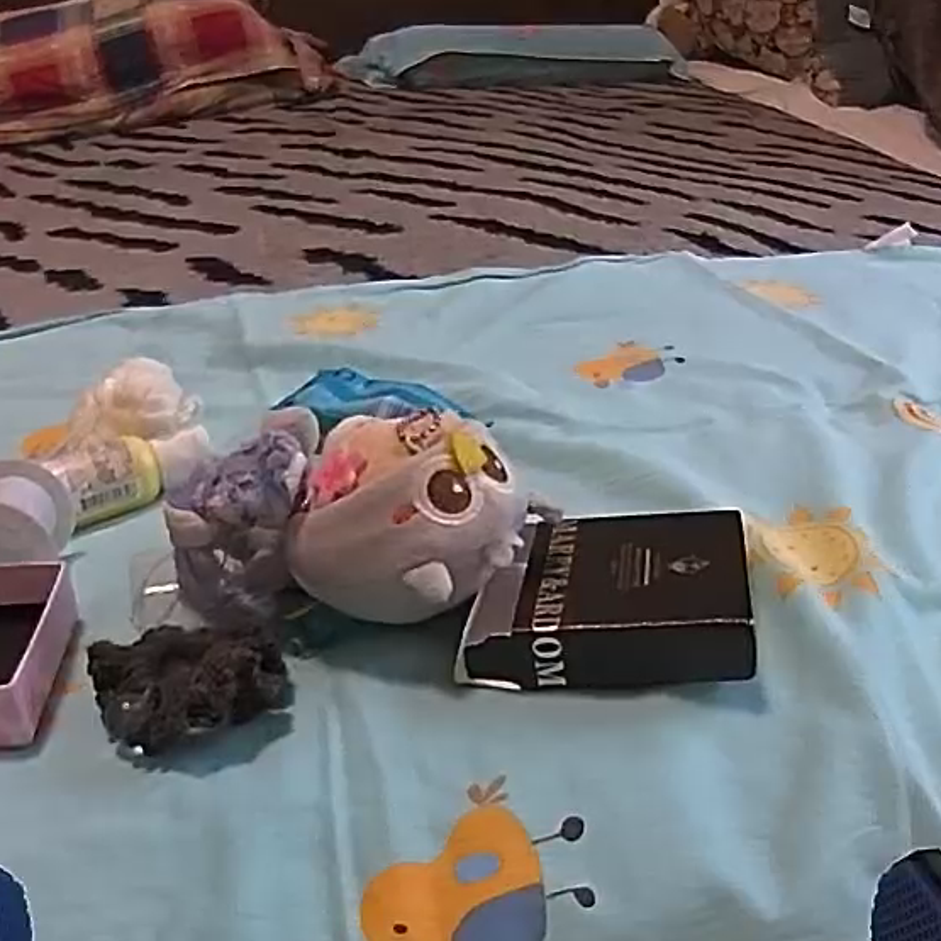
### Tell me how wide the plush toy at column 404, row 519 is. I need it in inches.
About 2.6 inches.

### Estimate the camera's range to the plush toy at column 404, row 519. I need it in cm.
About 30.4 centimetres.

